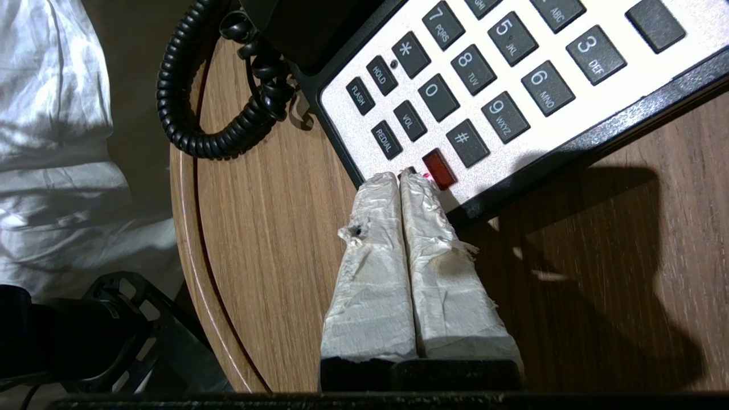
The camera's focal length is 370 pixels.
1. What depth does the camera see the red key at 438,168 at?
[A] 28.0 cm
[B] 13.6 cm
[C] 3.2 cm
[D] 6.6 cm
B
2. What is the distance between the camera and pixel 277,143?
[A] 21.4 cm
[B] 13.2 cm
A
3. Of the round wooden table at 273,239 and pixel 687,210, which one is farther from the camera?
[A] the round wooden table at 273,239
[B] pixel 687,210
A
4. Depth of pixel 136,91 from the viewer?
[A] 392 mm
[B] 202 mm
A
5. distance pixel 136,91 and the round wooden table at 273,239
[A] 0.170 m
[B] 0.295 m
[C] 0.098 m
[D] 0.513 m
B
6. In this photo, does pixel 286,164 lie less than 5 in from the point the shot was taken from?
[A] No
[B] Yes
A
